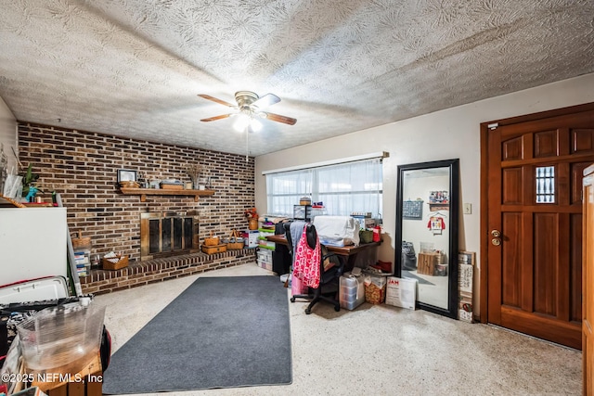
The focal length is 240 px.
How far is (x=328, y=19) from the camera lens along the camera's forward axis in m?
1.38

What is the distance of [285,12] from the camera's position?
4.34 feet

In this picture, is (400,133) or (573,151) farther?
(400,133)

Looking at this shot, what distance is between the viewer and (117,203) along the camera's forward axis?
3.88m

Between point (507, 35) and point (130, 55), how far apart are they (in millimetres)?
2499

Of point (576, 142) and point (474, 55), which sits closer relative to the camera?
point (474, 55)

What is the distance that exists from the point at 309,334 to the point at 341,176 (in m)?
2.38

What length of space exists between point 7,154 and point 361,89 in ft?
11.9

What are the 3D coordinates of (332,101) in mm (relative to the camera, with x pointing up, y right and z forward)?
(1005, 372, 2529)

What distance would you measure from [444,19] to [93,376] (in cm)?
246

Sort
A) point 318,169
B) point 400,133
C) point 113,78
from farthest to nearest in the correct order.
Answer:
1. point 318,169
2. point 400,133
3. point 113,78

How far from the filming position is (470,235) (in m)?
2.61

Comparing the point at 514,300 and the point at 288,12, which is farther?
the point at 514,300

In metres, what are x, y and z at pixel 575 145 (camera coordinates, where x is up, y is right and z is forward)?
(0.45, 2.36, 2.06)

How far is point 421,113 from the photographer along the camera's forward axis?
2.90m

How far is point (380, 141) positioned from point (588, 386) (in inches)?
110

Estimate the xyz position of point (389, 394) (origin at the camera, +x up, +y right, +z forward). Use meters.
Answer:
(-1.30, 0.61, 1.60)

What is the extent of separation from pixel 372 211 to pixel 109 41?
10.7ft

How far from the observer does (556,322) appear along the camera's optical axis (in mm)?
2111

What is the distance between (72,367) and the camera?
1.01 metres

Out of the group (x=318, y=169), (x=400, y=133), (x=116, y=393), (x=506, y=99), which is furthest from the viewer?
(x=318, y=169)

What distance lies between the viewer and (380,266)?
10.6 ft

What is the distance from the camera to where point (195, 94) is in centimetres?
233
